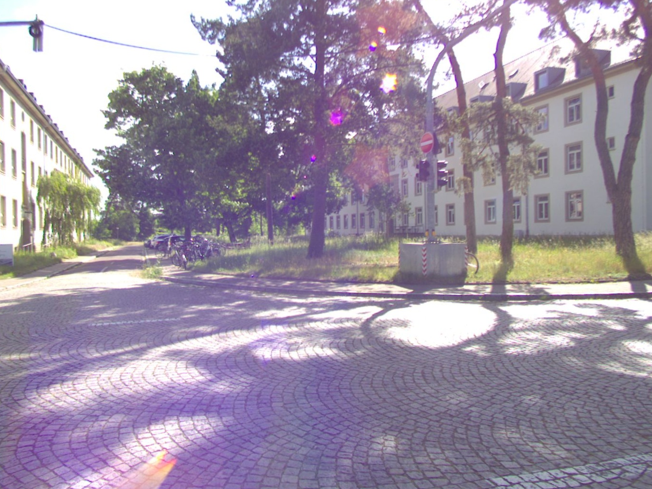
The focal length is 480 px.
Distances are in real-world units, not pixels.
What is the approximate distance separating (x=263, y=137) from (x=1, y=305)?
34.9ft

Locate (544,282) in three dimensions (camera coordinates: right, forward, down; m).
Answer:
(5.69, 13.46, 0.96)

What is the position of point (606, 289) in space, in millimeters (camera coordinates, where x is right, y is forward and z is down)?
(6670, 12493, 1027)

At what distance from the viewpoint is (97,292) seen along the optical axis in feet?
41.5

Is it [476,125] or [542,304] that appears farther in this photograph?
[476,125]

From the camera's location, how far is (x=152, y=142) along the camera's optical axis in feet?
90.9

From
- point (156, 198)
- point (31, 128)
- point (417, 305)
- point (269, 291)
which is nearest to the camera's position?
point (417, 305)

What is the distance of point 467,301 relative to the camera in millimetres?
11485

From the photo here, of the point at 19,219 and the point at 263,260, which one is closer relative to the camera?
the point at 263,260

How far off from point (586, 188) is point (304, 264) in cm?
2738

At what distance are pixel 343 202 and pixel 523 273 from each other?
165 ft

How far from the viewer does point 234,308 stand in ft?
31.4

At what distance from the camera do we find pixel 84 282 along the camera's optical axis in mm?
15803

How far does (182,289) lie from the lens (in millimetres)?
13604

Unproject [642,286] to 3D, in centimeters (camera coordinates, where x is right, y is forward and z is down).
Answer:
(777, 1299, 99)

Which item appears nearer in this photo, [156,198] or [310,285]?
[310,285]

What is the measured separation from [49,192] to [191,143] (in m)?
15.8

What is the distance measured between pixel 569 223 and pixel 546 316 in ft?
110

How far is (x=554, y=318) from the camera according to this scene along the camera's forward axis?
27.3ft

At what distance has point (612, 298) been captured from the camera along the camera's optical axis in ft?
38.7

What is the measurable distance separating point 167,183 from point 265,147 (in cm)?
1551

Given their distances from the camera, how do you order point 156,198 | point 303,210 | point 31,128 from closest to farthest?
1. point 156,198
2. point 31,128
3. point 303,210

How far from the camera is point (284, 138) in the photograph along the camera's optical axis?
54.0 ft
